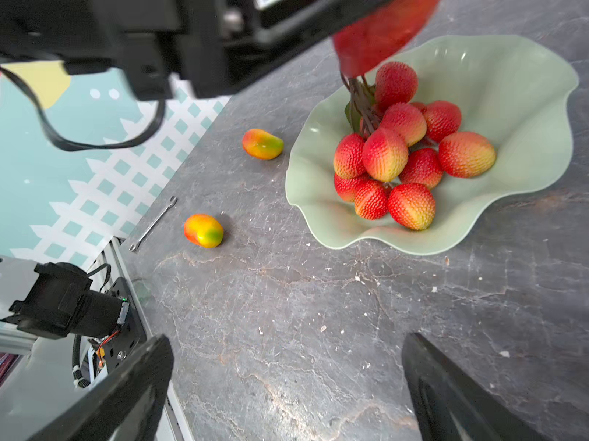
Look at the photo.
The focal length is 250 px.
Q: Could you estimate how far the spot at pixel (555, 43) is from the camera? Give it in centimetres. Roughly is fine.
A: Its depth is about 25 cm.
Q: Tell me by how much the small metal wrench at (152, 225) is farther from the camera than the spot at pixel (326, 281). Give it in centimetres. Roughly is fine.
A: The small metal wrench at (152, 225) sits 29 cm further back.
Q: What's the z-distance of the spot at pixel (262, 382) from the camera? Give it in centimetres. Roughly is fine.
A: Its depth is about 25 cm.
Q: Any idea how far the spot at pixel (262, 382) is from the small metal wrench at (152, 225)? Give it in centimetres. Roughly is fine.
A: The distance is about 45 cm.
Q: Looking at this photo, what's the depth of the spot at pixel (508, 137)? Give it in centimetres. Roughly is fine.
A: It's 19 cm away.
